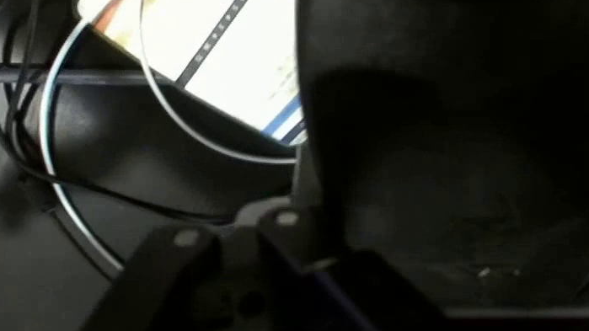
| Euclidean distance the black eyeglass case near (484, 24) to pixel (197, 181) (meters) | 0.30 |
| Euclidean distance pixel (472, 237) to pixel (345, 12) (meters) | 0.06 |
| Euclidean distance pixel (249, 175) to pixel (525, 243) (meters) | 0.26 |
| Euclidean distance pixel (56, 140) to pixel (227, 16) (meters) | 0.13 |
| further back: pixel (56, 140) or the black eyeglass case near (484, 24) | pixel (56, 140) |
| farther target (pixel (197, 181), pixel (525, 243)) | pixel (197, 181) |
